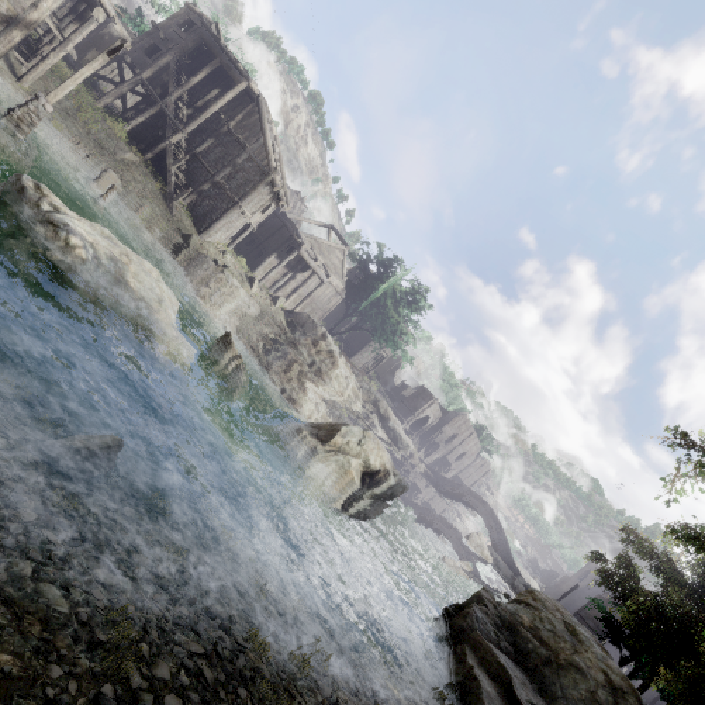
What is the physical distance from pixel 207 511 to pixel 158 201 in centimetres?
2393

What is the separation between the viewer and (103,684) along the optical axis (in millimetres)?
3865

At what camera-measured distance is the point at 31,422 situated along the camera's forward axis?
6.66 metres

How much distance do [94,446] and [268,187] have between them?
92.4 ft

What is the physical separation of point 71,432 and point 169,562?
2.87m

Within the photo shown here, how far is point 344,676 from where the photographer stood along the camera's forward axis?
25.6 ft

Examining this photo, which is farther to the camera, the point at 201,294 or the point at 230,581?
the point at 201,294

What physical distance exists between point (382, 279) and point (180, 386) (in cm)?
3936

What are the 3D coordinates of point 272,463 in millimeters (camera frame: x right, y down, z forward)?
(-3120, 4245, 17160)

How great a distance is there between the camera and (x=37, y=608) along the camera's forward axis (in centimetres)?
403

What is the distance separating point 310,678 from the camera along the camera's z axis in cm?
676

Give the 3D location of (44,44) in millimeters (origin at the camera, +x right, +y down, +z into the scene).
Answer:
(-15162, -15127, 21516)

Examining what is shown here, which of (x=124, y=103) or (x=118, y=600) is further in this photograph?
(x=124, y=103)

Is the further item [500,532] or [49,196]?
[500,532]

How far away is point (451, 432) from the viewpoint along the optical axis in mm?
75278

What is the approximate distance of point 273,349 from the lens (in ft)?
104

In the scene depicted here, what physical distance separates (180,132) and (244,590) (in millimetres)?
29138

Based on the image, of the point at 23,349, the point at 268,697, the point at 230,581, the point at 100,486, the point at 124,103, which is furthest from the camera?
the point at 124,103

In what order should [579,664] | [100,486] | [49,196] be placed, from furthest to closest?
[579,664] → [49,196] → [100,486]

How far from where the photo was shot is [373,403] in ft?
157

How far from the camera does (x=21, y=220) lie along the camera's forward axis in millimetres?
10923

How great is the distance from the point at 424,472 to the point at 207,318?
140 feet

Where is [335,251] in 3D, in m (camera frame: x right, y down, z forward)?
(-1.71, -9.58, 42.35)
